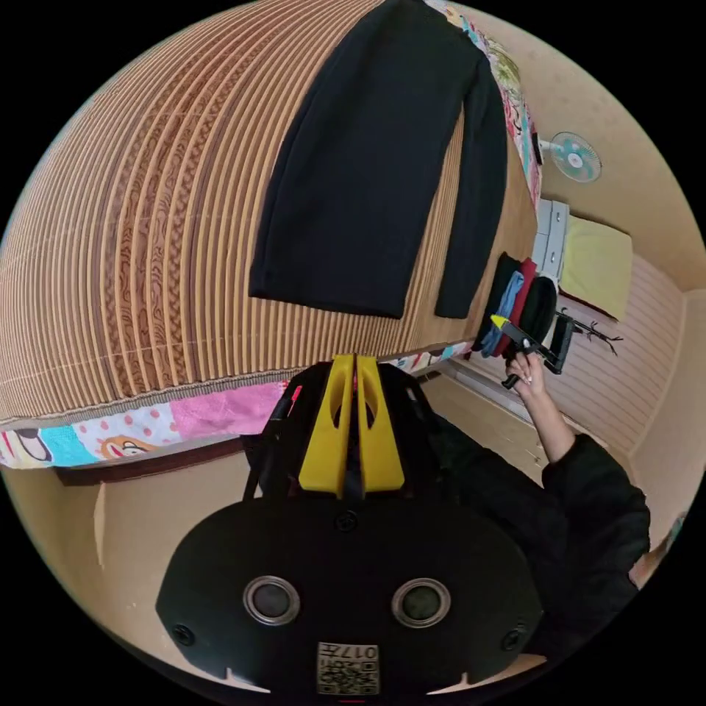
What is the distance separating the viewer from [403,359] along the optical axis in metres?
0.41

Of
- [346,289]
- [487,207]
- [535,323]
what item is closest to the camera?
[346,289]

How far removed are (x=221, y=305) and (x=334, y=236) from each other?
0.432 ft

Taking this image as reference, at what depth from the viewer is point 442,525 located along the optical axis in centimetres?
4.4

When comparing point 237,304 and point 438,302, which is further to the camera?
point 438,302

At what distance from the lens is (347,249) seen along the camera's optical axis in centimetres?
21.0

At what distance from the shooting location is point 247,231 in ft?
0.51

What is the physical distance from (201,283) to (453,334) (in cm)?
56.5

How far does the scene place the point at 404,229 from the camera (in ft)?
0.80

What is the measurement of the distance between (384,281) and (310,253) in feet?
0.36

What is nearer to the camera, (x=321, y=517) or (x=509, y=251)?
(x=321, y=517)

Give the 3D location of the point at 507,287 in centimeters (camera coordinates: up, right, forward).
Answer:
(25.4, 52.4, 58.3)

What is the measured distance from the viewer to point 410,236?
25.7 centimetres

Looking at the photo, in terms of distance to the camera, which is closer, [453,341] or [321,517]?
[321,517]

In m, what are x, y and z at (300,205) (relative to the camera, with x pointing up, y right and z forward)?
(0.141, -0.051, 0.155)

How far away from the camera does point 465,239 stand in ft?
1.23

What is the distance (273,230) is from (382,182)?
146mm

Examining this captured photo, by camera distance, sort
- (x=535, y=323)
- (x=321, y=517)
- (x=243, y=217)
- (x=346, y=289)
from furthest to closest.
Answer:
1. (x=535, y=323)
2. (x=346, y=289)
3. (x=243, y=217)
4. (x=321, y=517)

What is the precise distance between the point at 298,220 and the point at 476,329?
700mm

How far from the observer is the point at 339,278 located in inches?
8.70

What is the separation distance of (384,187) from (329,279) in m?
0.14

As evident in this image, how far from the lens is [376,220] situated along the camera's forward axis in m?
0.21

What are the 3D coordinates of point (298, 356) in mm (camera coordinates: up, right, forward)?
(5, -71, 247)
